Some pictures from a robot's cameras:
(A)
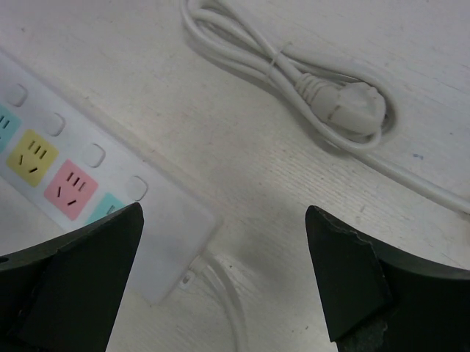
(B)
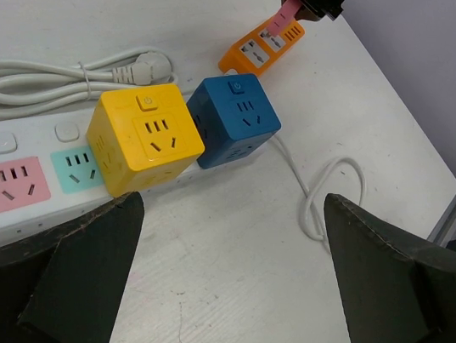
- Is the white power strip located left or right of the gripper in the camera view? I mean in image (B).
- Left
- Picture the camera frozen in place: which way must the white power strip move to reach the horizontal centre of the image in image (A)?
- Right
